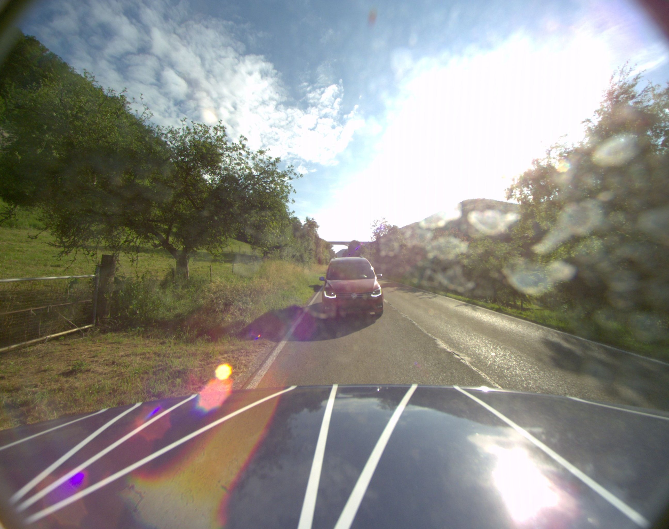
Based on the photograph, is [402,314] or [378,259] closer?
[402,314]

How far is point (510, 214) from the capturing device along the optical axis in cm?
1395

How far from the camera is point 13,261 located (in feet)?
36.0

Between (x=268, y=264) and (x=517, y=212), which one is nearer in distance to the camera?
(x=517, y=212)

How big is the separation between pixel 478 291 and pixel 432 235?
758 centimetres

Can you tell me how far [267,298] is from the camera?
9.64 m

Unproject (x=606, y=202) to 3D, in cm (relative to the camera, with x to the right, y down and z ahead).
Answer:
(1063, -253, 921)

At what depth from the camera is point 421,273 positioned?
2374cm

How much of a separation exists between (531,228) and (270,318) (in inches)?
608

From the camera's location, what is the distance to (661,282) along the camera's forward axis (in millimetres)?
6731

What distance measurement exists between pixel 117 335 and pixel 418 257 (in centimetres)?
1962

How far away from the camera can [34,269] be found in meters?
10.7

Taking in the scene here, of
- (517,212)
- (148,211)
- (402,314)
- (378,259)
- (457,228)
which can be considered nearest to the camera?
(402,314)

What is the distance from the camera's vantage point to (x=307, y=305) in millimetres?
10081

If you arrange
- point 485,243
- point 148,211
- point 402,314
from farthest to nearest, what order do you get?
point 485,243
point 148,211
point 402,314

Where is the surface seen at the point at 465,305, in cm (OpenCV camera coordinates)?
(507, 150, 919)

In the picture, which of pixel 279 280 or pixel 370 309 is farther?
pixel 279 280

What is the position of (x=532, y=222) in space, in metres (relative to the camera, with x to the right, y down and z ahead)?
(11.20, -2.54, 13.38)

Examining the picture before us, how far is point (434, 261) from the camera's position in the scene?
63.4ft

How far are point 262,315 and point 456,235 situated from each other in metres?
18.7

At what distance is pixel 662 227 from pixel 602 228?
3.50m

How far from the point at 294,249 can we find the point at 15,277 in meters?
23.2

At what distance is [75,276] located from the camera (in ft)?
35.1
